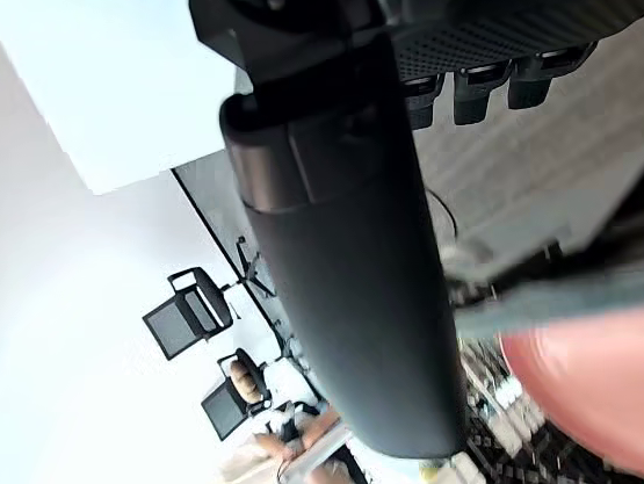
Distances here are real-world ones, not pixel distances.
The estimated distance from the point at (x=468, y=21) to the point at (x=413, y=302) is 0.041 meters.
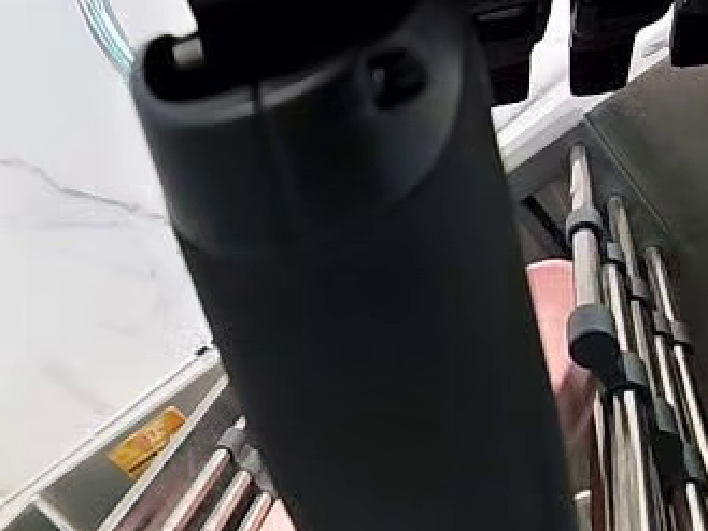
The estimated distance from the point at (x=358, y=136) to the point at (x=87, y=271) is 0.556 meters.
